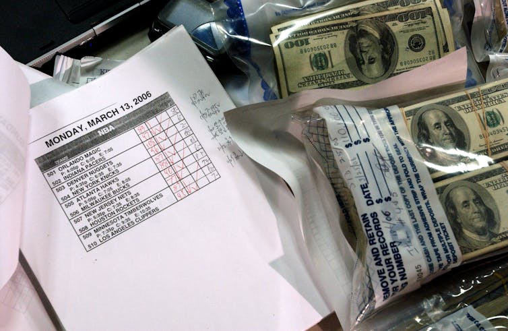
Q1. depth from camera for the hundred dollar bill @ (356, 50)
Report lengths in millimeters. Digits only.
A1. 579

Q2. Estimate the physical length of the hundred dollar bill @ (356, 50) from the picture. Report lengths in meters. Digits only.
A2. 0.152

